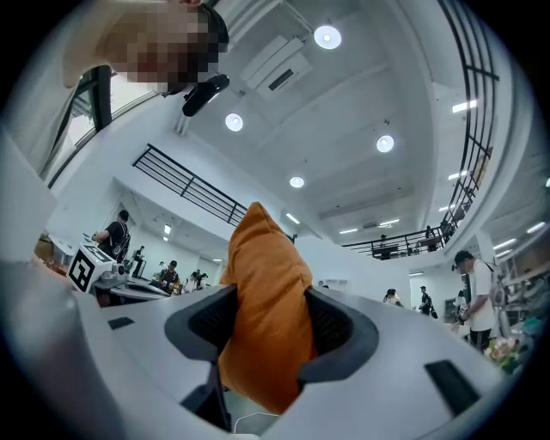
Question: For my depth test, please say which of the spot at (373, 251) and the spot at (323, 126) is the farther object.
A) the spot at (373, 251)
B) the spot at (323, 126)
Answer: A)

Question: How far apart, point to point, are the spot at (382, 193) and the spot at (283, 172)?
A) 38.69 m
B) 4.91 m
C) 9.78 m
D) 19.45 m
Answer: B)

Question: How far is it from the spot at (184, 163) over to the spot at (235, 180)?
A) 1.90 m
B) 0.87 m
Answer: A)

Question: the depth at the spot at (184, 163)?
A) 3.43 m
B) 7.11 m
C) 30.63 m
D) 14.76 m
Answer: A)

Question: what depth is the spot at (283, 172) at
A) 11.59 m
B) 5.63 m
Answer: B)

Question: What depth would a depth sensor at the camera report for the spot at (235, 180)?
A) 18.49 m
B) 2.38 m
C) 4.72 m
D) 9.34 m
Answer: C)

